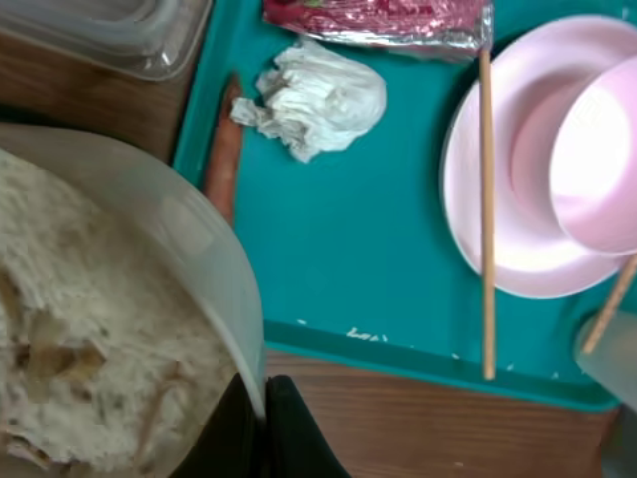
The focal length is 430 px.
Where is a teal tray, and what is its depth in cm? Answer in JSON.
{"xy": [357, 260], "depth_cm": 29.8}
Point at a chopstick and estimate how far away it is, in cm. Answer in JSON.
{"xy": [631, 267], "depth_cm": 30.6}
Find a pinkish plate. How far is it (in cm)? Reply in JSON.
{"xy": [569, 51], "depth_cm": 27.7}
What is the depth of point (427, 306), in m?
0.317
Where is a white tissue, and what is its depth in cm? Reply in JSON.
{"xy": [321, 90], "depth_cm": 23.3}
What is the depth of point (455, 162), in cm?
28.1
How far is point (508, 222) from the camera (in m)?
0.306
